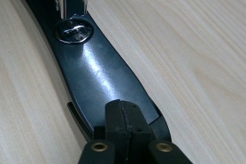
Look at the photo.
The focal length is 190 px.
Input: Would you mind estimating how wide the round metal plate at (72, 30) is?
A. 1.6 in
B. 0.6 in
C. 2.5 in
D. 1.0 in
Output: D. 1.0 in
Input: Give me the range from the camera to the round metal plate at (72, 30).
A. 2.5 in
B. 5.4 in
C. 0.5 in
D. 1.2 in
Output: B. 5.4 in
